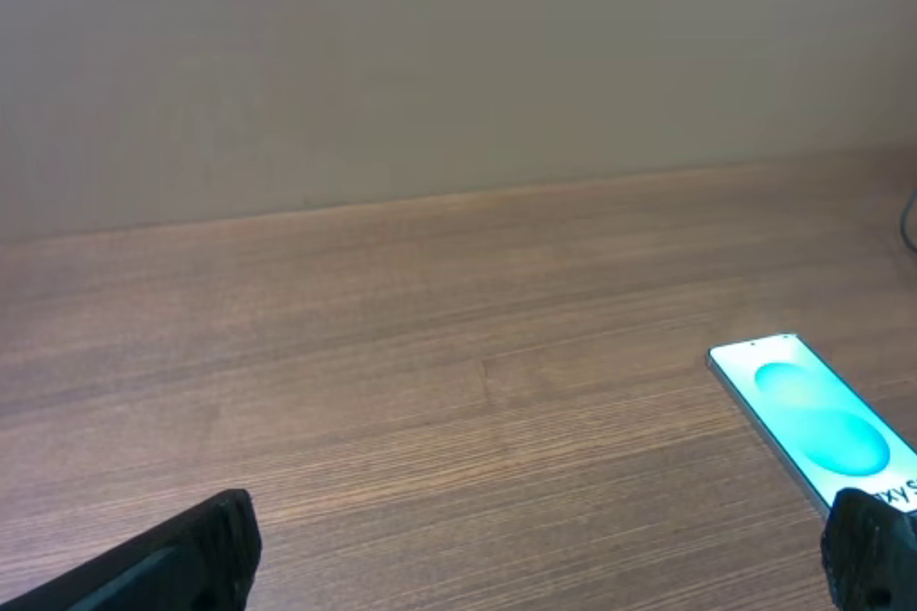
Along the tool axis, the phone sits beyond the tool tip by 18.1 cm.
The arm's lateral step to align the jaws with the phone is 16.2 cm to the right.
